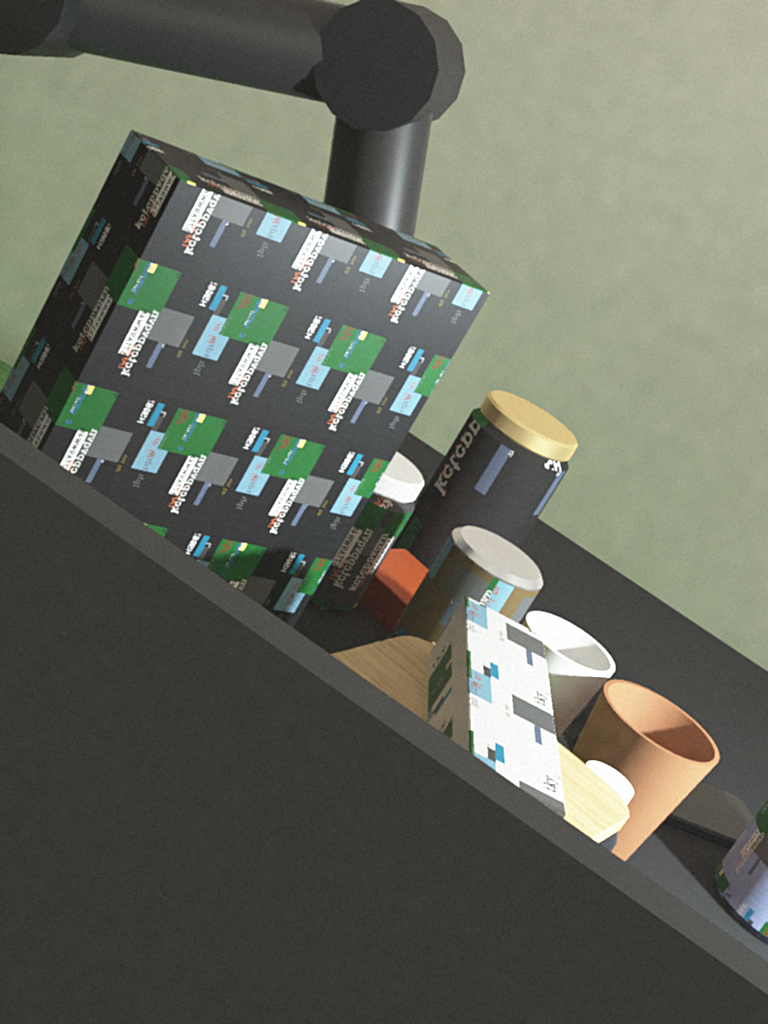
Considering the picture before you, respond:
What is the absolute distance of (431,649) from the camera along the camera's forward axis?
94.5cm

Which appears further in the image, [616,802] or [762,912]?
[762,912]

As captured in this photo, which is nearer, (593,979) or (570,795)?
(593,979)

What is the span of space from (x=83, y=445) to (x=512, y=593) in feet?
1.08

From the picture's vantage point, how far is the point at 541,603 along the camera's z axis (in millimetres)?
1444

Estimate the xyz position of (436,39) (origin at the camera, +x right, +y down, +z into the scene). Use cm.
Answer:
(3.0, -27.0, 99.9)

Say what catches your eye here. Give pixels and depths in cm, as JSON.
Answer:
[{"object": "box", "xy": [236, 363], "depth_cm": 86.7}]

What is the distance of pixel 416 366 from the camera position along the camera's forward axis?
932 mm

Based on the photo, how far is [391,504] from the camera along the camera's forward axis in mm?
1170

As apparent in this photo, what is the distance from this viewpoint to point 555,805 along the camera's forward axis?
0.77m

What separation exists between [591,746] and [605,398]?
106.70 inches

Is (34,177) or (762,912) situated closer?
(762,912)

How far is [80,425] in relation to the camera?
83.9 centimetres

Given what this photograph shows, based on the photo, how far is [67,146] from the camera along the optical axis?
3.73m

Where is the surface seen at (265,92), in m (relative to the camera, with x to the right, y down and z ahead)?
(-0.246, -0.872, 3.633)

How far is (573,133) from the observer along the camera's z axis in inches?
140.44

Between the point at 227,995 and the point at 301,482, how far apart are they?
397 mm

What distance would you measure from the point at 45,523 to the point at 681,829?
28.45 inches
